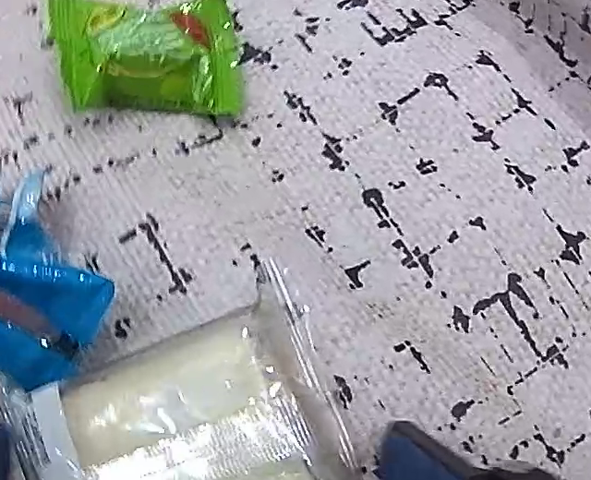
Tell me how far into the scene the surface at (x=289, y=291) sits, measured from the camera. I need it in centimeters.
17.3 cm, roughly.
Measured from the camera, is the surface at (x=368, y=226) farther than the surface at (x=133, y=382)? Reply YES or NO.
YES
I want to know how far the surface at (x=187, y=45) is from the camera. I need it in centimeters.
The depth is 19.2 cm.
So which is further, the surface at (x=148, y=114) or the surface at (x=126, y=337)?
The surface at (x=148, y=114), I'd say.
Are the camera and the surface at (x=78, y=453) separated by more than 23 cm? Reply YES or NO.
NO
The surface at (x=133, y=382) is how far from the surface at (x=126, y=337) in centimeters?
Roughly 4.7 cm in a straight line.
